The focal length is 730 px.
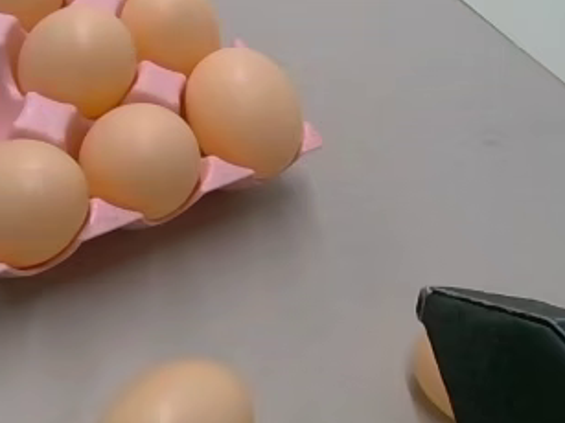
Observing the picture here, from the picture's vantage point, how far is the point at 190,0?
273 mm

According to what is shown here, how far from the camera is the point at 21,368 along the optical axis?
20.8 centimetres

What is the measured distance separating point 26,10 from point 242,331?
0.144 meters

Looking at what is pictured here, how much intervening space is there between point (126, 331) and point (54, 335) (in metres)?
0.023

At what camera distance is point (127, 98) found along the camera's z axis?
25.1 centimetres

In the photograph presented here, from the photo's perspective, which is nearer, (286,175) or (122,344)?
(122,344)

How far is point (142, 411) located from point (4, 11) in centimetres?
16.3

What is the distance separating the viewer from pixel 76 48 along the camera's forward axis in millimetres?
241

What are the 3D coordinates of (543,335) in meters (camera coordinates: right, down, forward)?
(0.026, 0.013, 0.080)

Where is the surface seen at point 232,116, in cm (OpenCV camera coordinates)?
(-1.7, -3.2, 25.0)

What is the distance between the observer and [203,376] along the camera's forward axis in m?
0.194

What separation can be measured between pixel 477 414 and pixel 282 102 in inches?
6.88

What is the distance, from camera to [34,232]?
198mm

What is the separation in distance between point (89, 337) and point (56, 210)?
0.046 m

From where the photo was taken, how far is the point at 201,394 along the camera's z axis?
0.188 metres

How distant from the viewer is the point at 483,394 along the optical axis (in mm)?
92

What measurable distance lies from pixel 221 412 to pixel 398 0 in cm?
27.0

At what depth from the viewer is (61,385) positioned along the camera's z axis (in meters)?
0.208

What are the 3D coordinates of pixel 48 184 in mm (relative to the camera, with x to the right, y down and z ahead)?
(-67, -8, 203)
